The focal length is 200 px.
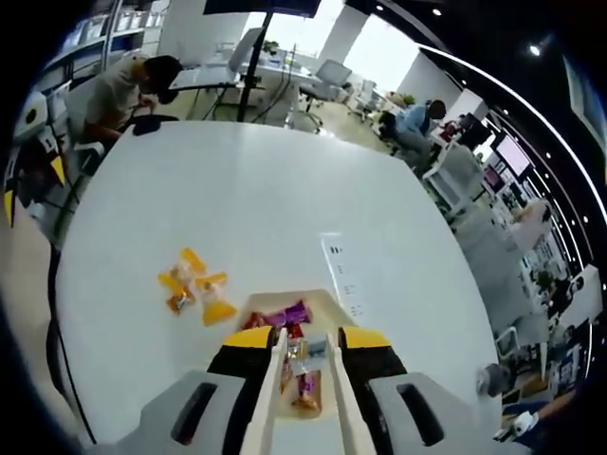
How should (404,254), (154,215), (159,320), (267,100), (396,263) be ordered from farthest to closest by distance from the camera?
(267,100)
(404,254)
(396,263)
(154,215)
(159,320)

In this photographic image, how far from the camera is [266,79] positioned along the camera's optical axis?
1788 millimetres

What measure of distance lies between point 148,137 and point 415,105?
8.311ft

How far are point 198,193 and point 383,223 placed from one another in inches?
17.76

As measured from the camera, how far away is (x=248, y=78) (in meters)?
0.64

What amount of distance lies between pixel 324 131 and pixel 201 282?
273.7 cm

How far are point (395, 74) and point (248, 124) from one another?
5.06m

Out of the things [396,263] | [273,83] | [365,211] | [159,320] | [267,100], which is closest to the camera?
[159,320]

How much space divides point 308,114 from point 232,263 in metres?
2.73

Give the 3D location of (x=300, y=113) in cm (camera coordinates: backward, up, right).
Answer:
(-236.7, 162.3, -9.5)

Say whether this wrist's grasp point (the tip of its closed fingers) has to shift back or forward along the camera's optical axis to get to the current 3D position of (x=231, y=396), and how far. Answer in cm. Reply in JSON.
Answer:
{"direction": "back", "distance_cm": 8.4}

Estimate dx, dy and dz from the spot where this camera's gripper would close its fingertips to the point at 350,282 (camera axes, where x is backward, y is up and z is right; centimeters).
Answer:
(-23.9, -3.6, 7.0)

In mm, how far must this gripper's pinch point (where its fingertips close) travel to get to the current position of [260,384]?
78

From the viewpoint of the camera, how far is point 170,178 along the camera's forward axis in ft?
1.17

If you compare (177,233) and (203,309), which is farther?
(177,233)

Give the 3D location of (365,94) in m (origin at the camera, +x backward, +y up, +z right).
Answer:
(-3.241, 2.826, 1.184)

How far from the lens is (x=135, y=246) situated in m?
0.25

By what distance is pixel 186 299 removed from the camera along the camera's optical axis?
239 mm

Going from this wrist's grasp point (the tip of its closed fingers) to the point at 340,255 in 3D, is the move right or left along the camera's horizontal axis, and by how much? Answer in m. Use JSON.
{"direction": "right", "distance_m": 0.056}

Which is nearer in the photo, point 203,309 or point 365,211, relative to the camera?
point 203,309

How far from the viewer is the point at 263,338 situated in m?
0.09

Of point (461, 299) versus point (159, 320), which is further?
point (461, 299)

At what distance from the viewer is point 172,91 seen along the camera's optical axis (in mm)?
447

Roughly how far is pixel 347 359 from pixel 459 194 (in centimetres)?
192.2

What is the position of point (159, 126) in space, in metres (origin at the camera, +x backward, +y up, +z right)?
(-0.433, 0.333, -0.458)

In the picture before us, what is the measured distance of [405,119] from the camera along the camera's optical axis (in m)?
1.83

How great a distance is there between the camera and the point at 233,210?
368 millimetres
